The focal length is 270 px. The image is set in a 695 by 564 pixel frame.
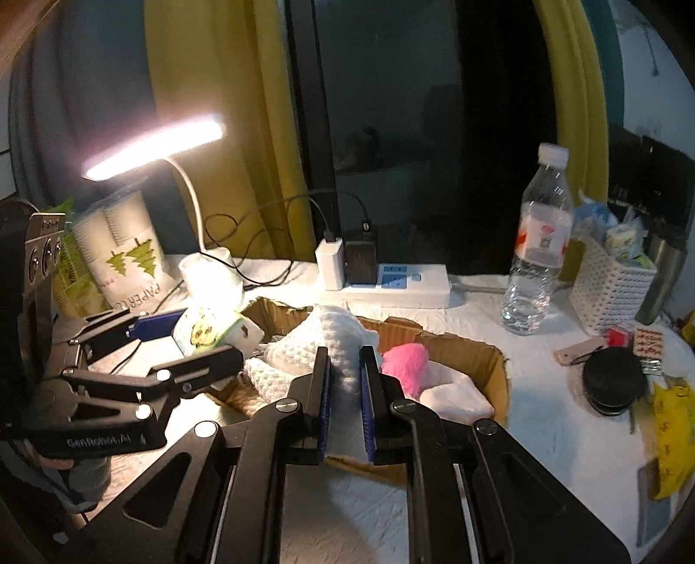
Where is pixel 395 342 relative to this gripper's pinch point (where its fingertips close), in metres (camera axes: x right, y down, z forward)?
(0.047, 0.017, 0.108)

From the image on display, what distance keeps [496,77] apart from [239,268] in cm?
84.9

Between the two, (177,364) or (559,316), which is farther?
(559,316)

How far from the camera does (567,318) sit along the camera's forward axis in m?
0.278

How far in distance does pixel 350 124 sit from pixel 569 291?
2.052 feet

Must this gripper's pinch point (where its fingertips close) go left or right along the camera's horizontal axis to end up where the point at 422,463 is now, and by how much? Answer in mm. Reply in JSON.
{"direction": "right", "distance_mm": 18}

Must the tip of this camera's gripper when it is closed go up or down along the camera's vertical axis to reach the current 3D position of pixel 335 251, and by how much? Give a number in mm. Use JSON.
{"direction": "up", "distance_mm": 76}

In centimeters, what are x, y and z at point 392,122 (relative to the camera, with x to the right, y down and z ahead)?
(13.1, -42.5, 60.8)

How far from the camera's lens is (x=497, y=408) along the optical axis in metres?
0.163

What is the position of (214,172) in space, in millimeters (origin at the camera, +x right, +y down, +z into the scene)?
(-250, -217, 447)

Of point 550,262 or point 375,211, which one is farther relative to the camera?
point 375,211

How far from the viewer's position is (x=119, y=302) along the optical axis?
33.6cm

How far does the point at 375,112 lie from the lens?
0.593 metres

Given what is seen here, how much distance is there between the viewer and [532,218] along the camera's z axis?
0.687ft

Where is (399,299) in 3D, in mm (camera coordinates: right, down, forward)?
(75, 21, 347)

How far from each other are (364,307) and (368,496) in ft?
0.777

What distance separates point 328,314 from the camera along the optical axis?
121mm

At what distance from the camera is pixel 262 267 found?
464 mm

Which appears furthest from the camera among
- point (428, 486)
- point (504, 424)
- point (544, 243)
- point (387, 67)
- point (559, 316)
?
point (387, 67)

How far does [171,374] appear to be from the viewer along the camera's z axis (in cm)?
10.3

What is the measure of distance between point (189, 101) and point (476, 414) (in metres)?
0.607

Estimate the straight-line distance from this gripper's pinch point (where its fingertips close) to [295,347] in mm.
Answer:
26

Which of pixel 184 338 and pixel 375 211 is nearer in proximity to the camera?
pixel 184 338

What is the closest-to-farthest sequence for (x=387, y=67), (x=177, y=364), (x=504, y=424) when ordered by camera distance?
(x=177, y=364) < (x=504, y=424) < (x=387, y=67)

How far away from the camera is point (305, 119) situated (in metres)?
0.587

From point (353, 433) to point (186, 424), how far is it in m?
0.235
